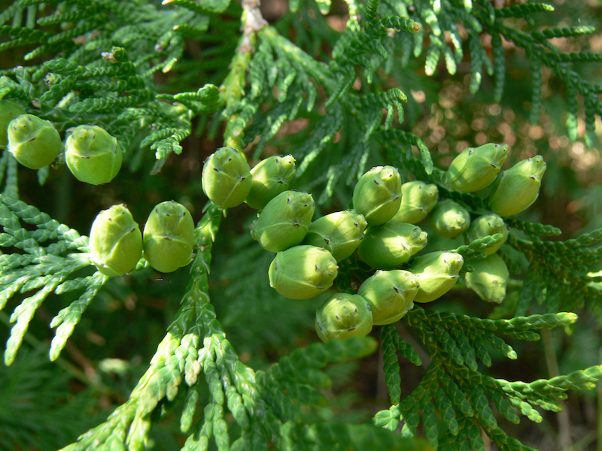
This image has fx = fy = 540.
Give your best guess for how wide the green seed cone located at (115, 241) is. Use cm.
0.8

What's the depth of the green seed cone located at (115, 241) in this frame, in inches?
3.3

